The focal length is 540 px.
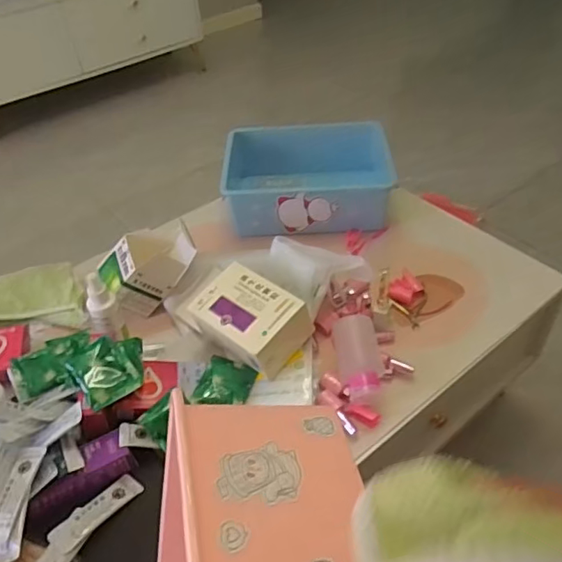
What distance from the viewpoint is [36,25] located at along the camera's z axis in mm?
2033

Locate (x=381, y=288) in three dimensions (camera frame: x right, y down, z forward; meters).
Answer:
(0.148, 0.011, 0.789)

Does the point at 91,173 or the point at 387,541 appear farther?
the point at 91,173

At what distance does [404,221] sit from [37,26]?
69.37 inches

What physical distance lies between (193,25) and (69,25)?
529mm

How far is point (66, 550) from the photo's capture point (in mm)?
575

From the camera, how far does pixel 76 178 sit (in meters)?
1.922

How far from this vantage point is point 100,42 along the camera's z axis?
219.5 cm

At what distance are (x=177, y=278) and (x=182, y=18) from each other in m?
1.838

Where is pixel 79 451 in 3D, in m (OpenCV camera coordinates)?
(-0.242, 0.205, 0.643)

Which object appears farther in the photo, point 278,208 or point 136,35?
point 136,35

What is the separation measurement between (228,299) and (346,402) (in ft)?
0.708

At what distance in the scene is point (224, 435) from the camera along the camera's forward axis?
0.317 meters

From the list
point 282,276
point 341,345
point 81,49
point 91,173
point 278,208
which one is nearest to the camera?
point 341,345

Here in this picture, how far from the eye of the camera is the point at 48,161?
78.68 inches

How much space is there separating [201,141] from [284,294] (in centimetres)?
143.5

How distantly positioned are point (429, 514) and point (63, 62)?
2.369 meters

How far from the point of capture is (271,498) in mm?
292

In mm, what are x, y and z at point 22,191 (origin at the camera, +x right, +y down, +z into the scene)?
(-902, -314, 1882)

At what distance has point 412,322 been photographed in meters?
0.841

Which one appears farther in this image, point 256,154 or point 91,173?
point 91,173

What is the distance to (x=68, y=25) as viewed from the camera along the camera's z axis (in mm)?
2095

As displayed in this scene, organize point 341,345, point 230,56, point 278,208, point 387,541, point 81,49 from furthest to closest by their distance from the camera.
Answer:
point 230,56
point 81,49
point 278,208
point 341,345
point 387,541
